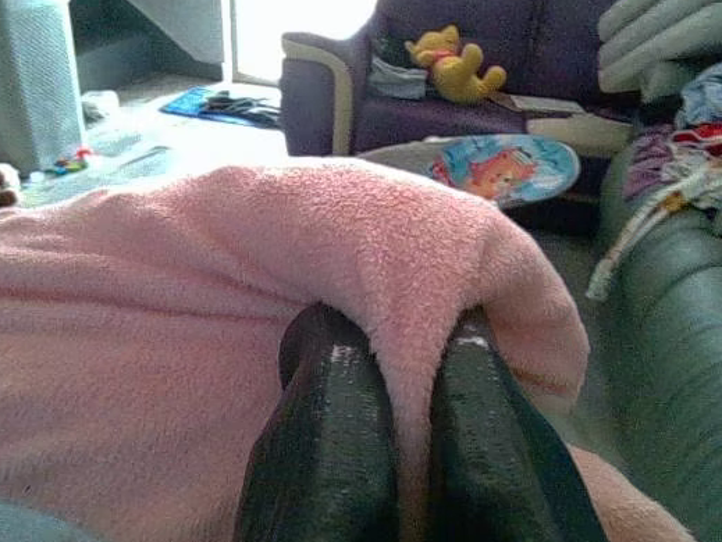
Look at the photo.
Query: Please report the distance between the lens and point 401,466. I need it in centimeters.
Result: 6.5
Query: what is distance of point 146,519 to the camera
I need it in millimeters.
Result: 85
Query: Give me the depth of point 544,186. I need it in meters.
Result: 1.205
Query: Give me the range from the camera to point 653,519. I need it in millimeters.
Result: 94
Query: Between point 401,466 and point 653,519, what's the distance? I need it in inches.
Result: 2.2
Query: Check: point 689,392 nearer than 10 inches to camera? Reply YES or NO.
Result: NO
